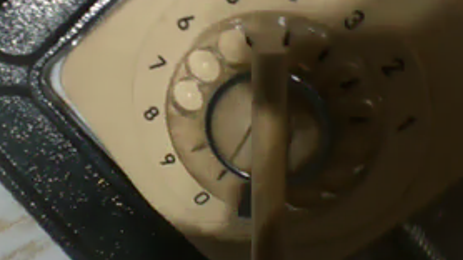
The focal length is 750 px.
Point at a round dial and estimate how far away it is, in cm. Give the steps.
Pixel: (282, 14)
Opposite edges: (135, 102), (427, 102)
Span in pixels = 427 - 135 = 292 px
Real span ≈ 10.6 cm
Distance = focal length * real span / span in pixels = 750 * 10.6 / 292 = 27.2 cm
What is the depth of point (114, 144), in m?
0.312
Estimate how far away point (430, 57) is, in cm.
25.1
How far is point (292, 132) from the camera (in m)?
0.267
